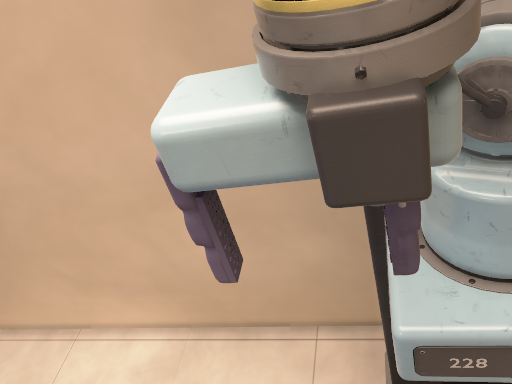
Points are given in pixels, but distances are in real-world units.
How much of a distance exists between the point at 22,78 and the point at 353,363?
3.865 ft

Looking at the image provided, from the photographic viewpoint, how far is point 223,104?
0.541 ft

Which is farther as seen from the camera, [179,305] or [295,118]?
[179,305]

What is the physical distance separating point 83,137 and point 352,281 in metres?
0.84

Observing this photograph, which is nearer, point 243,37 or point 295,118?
point 295,118

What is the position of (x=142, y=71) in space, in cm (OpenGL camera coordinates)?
(-25.3, 26.8, -107.1)

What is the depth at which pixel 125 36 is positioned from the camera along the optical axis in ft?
3.36

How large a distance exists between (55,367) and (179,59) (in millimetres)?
1247

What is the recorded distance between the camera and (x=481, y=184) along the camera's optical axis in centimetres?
38.4

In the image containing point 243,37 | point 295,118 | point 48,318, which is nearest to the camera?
point 295,118

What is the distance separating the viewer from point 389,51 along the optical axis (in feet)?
0.41

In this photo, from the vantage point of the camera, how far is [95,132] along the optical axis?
1204 millimetres

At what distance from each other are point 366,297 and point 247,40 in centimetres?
83.8

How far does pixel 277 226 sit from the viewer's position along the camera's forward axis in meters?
1.30

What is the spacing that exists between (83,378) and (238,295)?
620 millimetres

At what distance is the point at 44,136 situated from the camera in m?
1.24

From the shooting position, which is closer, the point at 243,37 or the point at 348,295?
the point at 243,37

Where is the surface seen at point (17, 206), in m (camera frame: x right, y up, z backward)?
(-0.710, -0.043, -1.434)

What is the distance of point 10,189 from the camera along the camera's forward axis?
1392 millimetres

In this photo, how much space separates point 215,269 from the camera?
0.23 m

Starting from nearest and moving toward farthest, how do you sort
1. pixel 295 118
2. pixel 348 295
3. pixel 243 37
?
pixel 295 118 → pixel 243 37 → pixel 348 295

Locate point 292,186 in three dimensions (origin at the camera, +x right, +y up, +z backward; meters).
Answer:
(0.091, 0.014, -1.207)

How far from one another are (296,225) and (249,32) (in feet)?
1.75
